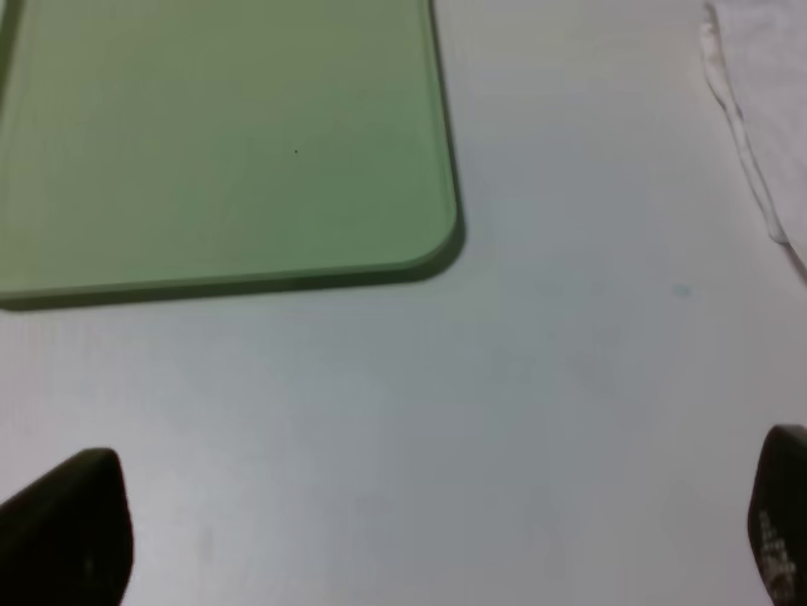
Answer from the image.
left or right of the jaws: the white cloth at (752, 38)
right
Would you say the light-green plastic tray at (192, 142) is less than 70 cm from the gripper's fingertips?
yes
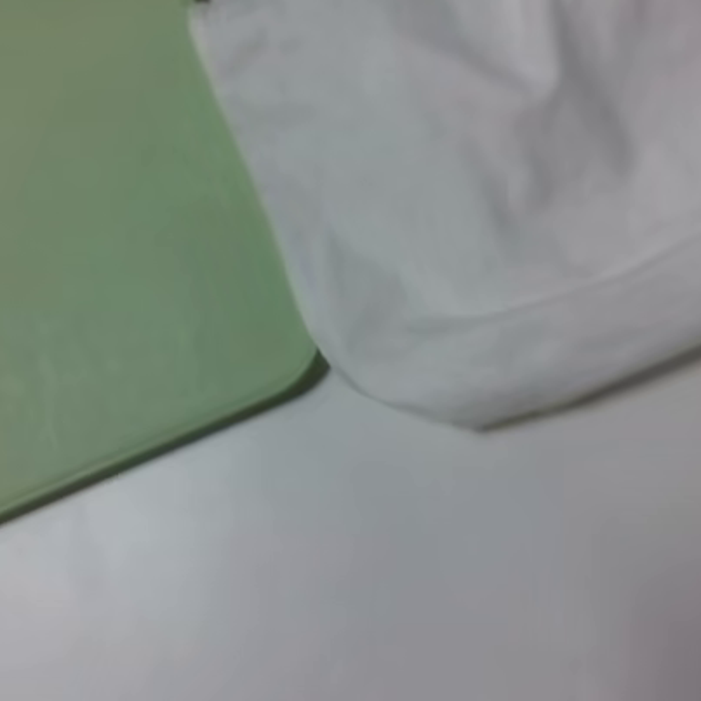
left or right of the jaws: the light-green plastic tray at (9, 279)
left
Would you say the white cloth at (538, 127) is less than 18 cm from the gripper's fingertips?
no
